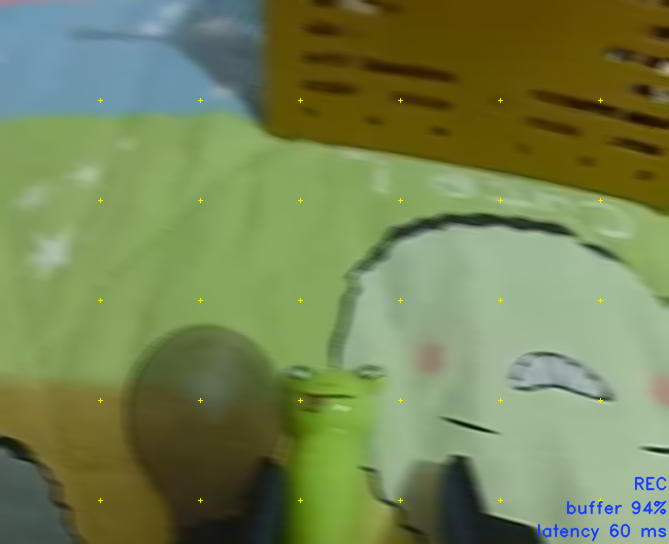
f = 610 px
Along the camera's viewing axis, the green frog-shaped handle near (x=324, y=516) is 11.0 cm out.
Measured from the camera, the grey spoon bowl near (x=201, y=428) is 12.7 cm away.
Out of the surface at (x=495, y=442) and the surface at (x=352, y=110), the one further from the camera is the surface at (x=352, y=110).
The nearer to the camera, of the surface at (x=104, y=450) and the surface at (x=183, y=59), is the surface at (x=104, y=450).
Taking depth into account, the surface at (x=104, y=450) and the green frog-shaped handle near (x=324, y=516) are 5.4 cm apart.
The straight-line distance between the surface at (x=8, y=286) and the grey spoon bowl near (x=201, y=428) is 8.0 cm.
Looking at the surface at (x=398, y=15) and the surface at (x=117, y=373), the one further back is the surface at (x=398, y=15).
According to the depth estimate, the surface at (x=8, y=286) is 15.9 cm from the camera.
